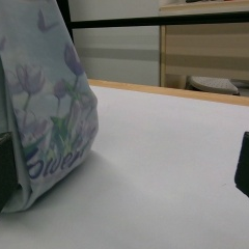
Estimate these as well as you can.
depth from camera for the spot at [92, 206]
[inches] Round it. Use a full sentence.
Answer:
The distance from the camera to the spot at [92, 206] is 9 in.
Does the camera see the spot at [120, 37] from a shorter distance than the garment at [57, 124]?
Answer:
no
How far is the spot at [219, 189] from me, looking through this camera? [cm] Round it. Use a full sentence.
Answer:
In camera coordinates, the spot at [219, 189] has a depth of 25 cm.
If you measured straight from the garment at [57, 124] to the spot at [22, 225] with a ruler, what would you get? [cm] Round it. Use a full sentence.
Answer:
The segment joining the garment at [57, 124] and the spot at [22, 225] has a length of 11 cm.
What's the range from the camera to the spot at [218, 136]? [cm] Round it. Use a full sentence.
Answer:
The camera sees the spot at [218, 136] at a depth of 34 cm.
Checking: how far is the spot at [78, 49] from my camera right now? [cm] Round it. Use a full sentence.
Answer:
The spot at [78, 49] has a depth from the camera of 182 cm.
